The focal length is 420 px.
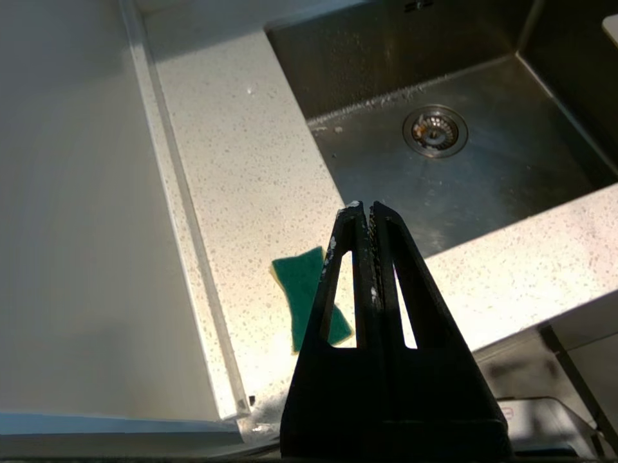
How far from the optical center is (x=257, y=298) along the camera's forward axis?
16.21 inches

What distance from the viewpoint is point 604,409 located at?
97.3 cm

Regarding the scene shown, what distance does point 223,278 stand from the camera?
16.67 inches

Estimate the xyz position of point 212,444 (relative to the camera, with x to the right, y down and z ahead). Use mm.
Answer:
(-83, 185, 366)

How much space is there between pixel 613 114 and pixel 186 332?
0.721 m

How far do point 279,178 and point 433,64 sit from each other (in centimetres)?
47.4

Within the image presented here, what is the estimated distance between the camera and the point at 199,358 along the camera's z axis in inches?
13.20

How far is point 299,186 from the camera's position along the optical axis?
45.9cm

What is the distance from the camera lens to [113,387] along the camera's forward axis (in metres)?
0.195

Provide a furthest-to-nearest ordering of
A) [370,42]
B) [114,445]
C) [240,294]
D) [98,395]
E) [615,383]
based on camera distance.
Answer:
[615,383] → [370,42] → [240,294] → [114,445] → [98,395]

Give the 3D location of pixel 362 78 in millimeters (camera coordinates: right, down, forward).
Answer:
(95, -271, 743)

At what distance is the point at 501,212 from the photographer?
679mm

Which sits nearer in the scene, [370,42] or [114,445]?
[114,445]

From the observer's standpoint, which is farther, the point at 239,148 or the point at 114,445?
the point at 239,148

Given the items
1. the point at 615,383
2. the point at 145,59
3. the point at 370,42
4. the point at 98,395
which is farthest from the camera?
the point at 615,383

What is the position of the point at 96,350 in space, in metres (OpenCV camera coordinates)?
(-0.097, 0.054, 0.196)

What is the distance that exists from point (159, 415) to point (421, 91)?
2.421 ft

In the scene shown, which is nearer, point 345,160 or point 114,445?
point 114,445

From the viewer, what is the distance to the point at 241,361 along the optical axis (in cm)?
38.8

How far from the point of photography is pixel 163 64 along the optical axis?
555mm

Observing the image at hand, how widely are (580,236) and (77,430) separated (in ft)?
1.469

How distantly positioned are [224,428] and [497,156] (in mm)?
625

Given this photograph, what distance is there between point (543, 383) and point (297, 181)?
106.3 cm
